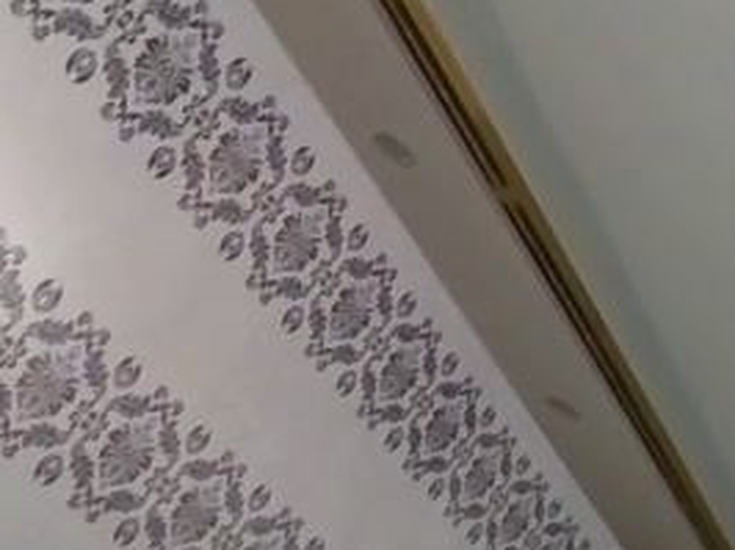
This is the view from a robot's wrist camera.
1. Which one's nearer, pixel column 142, row 308 or pixel column 402, row 427?
Pixel column 142, row 308
2. How far into the scene is pixel column 136, row 545, counting from the camera?
52.5 centimetres
3. Estimate the true distance between pixel column 156, row 208 and pixel column 142, row 308.
4.7 centimetres
4. Farther one, pixel column 377, row 374 or pixel column 156, row 208?
Pixel column 377, row 374
5. Between pixel column 484, row 473 and pixel column 277, row 277, what's the distance?
23.6 centimetres
6. Pixel column 277, row 277 is how far from the camera?
54.5 centimetres
